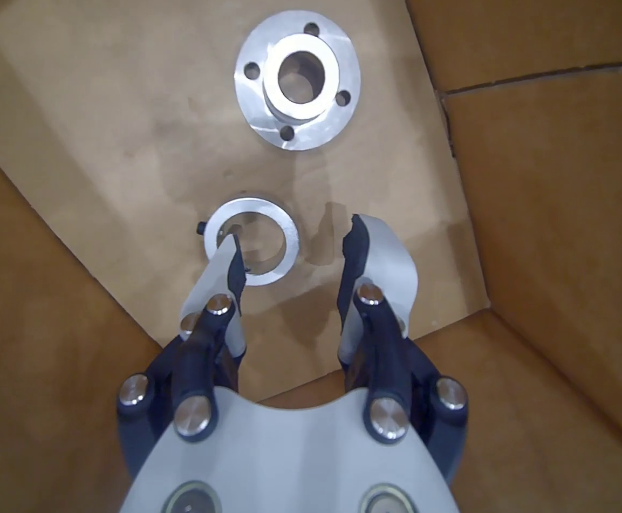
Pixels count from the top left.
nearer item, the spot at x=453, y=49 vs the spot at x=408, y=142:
The spot at x=453, y=49.
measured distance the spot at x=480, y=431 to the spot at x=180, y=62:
23.3 cm.
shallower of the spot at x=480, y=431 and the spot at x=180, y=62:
The spot at x=180, y=62.
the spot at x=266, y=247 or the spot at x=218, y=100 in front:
The spot at x=218, y=100.
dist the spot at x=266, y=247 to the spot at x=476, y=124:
11.9 cm.
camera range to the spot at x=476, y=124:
10.8 cm.
